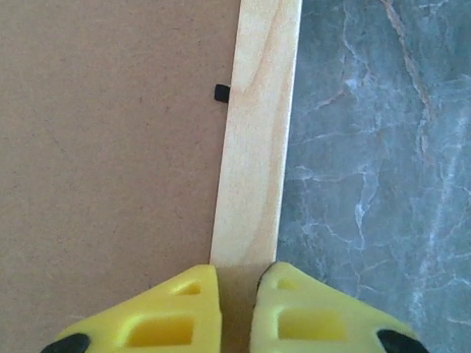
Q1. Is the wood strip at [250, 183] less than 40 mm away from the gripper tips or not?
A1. yep

